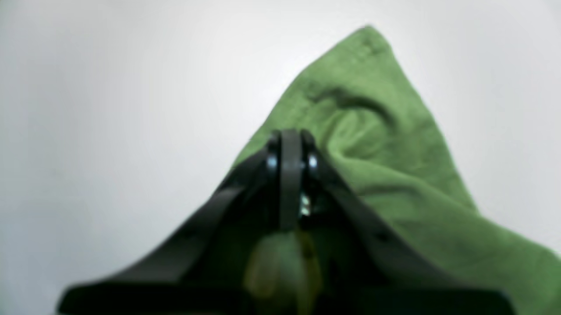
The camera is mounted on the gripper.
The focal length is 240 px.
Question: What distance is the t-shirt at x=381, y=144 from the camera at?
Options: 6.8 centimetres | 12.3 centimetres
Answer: 12.3 centimetres

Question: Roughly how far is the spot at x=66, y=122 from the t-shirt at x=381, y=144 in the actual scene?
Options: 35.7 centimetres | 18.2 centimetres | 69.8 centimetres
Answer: 18.2 centimetres

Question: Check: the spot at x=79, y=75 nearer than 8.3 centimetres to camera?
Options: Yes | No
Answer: No

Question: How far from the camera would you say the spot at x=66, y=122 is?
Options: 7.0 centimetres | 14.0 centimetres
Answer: 14.0 centimetres

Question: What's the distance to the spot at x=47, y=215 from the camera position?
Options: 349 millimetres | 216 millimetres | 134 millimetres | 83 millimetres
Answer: 134 millimetres

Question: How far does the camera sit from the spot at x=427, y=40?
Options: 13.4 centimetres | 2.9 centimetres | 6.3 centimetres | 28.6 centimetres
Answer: 13.4 centimetres

